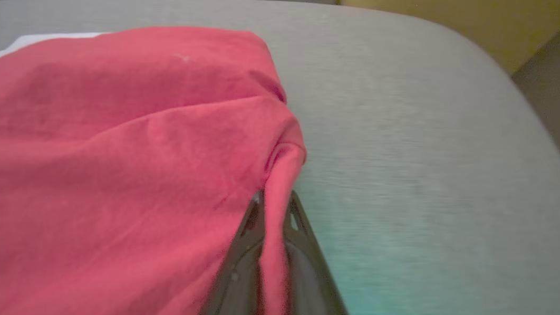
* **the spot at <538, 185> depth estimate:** 6.3 in
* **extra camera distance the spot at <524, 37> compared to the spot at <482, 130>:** 6.9 in
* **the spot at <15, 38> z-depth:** 7.3 in
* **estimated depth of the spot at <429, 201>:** 5.5 in
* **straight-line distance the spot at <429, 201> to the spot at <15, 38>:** 12.0 in
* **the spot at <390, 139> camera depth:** 6.4 in
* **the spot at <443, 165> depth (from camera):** 6.1 in
